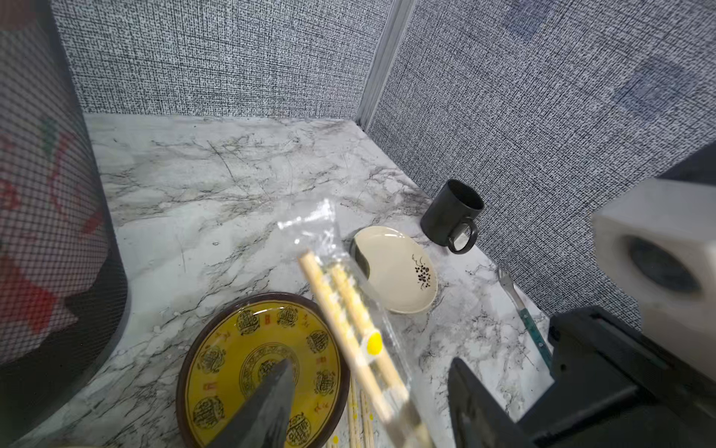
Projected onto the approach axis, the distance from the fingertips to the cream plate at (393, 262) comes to 268 mm.
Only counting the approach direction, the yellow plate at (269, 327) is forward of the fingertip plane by 129 mm.
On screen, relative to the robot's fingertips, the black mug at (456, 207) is higher.
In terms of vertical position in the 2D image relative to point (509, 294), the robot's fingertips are further down.
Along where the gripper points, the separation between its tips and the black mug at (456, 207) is 333 mm.
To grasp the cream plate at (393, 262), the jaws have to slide right.
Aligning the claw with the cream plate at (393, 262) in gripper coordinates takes 44 mm to the right and 136 mm down.
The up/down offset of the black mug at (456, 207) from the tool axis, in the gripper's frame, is 76 mm down.
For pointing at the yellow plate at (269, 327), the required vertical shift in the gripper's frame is down.
